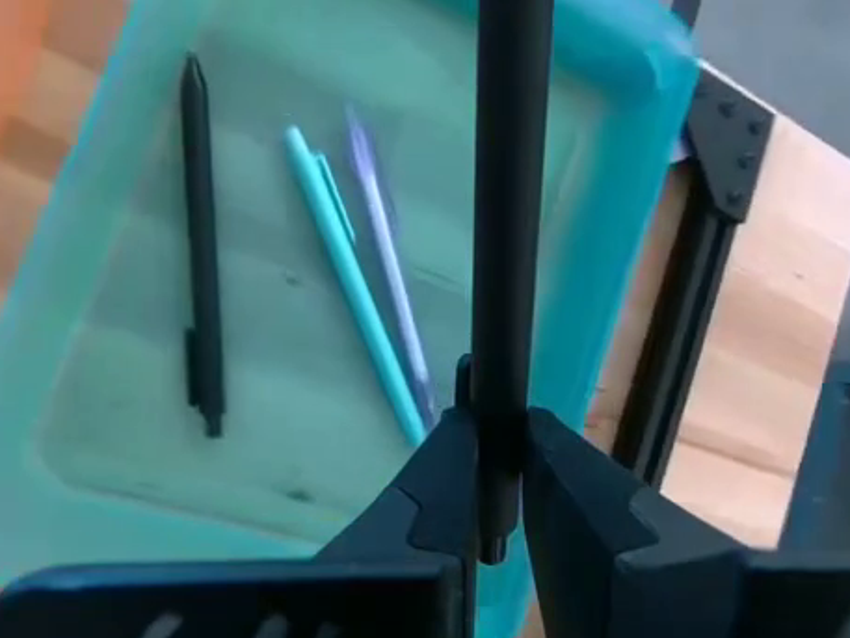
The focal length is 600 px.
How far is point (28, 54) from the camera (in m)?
0.21
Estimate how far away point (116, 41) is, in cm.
22.5
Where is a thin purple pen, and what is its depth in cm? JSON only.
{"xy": [358, 136], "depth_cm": 25.4}
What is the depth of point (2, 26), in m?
0.21
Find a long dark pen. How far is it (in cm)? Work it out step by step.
Pixel: (201, 339)
Opposite edges: (190, 56), (208, 433)
Apparent size = sqrt((208 - 190)^2 + (433 - 56)^2) = 377 px
Actual size: about 14.6 cm
Distance = focal length * actual size / apparent size = 600 * 14.6 / 377 = 23.2 cm
